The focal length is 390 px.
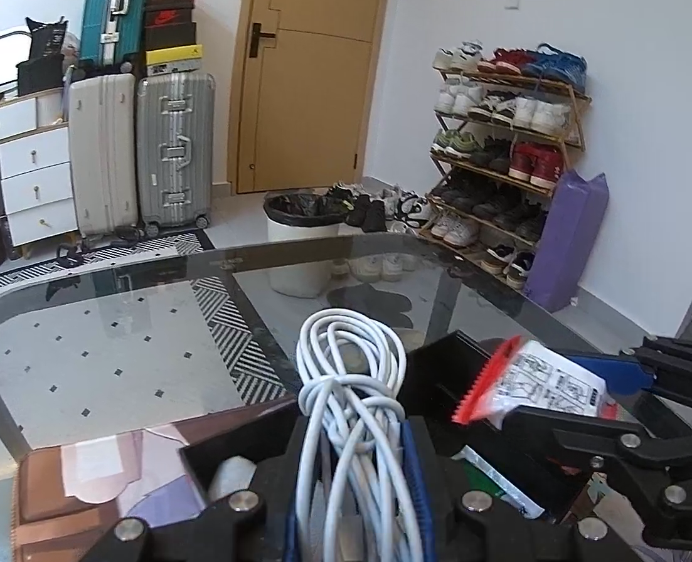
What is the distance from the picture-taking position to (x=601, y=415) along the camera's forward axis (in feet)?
0.434

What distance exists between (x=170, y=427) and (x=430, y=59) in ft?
7.496

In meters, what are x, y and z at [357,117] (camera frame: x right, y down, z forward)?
(0.071, -1.112, 2.453)

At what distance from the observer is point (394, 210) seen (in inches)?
81.03

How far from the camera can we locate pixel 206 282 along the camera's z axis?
1.394 ft

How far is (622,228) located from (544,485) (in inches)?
58.29

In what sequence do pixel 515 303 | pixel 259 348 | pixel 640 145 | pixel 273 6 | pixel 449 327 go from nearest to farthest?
1. pixel 259 348
2. pixel 449 327
3. pixel 515 303
4. pixel 640 145
5. pixel 273 6

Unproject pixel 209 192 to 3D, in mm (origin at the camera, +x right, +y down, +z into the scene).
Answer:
(-637, -426, 1699)

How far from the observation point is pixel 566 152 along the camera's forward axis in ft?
4.047

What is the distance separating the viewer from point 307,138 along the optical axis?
2.351 metres

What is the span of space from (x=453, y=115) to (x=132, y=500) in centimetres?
173.4

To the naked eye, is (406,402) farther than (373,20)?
No

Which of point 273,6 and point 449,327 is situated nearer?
point 449,327

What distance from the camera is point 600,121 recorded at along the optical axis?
1.218 meters

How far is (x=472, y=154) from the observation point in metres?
1.579

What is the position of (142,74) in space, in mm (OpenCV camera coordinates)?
(-894, -938, 1353)

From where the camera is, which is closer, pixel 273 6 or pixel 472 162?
pixel 472 162

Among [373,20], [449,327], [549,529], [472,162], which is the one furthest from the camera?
[373,20]

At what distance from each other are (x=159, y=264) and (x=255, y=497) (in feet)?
1.455

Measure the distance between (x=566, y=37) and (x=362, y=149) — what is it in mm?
1602

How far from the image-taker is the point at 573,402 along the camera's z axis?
0.428 feet

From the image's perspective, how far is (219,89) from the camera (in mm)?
1916

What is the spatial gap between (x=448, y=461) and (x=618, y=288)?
5.271 feet
